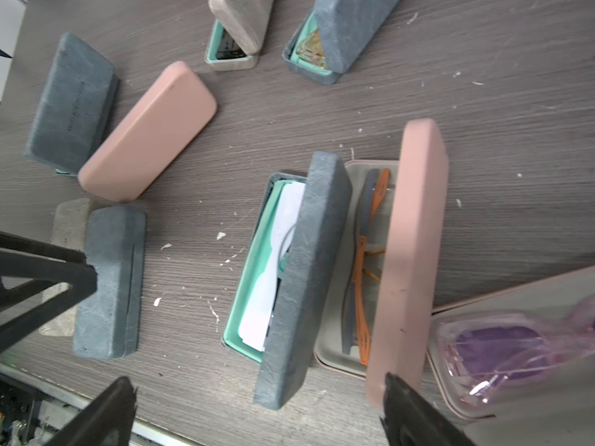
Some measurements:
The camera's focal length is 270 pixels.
Hand cam up/down from the gripper's centerline for the pink case located at [174, 109]: Up
L/R offset from the gripper to the felt lid located at [300, 298]: Right: 2.0 centimetres
the pink case located at [174, 109] left/right from fingers: Left: 9.4 centimetres
forward gap from fingertips along the approach axis to the pink case located at [174, 109]: 23.1 centimetres
